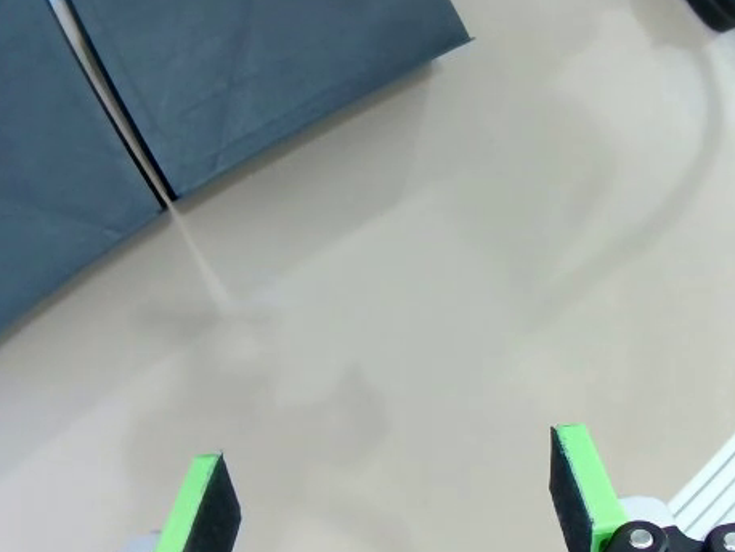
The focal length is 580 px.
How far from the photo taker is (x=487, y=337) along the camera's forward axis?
402 mm

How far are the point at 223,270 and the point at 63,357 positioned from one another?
0.124 meters

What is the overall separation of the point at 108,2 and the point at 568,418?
417 mm

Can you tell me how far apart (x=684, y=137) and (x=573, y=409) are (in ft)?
0.872

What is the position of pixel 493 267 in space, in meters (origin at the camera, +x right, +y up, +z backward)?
(0.090, 0.006, -0.409)

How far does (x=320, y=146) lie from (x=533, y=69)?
0.187 m

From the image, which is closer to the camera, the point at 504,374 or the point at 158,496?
the point at 158,496

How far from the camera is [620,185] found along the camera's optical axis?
0.440 meters

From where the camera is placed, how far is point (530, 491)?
1.298 feet

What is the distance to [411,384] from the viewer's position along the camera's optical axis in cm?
38.9

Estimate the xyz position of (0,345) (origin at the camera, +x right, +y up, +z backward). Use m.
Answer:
(-0.248, -0.045, -0.338)

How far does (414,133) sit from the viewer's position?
40.9cm

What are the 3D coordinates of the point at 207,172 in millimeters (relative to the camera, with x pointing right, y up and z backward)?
(-90, 58, -317)

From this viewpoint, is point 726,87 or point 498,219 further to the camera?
point 726,87

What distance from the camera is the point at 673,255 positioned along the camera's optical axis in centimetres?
44.3

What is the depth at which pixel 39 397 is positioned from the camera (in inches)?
13.37

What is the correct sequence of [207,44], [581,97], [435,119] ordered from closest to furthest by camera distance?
[207,44] → [435,119] → [581,97]

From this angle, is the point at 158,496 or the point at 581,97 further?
the point at 581,97

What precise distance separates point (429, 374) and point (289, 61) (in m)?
0.222

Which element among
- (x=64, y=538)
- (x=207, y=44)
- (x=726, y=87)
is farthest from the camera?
(x=726, y=87)

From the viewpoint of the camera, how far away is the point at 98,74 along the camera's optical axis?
11.88 inches

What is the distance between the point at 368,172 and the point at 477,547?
279mm

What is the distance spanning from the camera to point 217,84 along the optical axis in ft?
1.031
